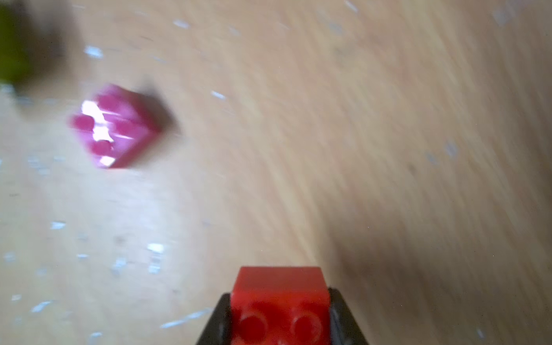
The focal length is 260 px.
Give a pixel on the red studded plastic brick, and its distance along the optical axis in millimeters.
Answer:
[280,335], 76 millimeters

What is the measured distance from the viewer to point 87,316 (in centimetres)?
15.9

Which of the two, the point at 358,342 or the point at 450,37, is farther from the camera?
the point at 450,37

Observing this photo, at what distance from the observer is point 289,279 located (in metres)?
0.085

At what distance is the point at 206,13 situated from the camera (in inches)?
5.90

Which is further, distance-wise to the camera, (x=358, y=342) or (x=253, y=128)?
(x=253, y=128)

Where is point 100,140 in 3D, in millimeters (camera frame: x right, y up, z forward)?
(-96, 17, 142)

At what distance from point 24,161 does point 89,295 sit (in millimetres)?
86

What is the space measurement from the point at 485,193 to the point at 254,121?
12.9 cm

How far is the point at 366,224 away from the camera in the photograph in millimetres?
148

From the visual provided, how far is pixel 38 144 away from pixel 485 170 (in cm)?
25.8

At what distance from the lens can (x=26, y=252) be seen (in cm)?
16.0

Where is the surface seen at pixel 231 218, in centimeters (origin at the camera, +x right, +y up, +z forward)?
(-2.6, -2.4, 15.2)

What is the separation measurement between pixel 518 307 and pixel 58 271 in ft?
0.847

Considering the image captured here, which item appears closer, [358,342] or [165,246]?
[358,342]

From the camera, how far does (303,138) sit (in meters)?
0.148

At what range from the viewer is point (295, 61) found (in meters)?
0.147

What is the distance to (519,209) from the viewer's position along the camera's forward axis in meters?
0.144
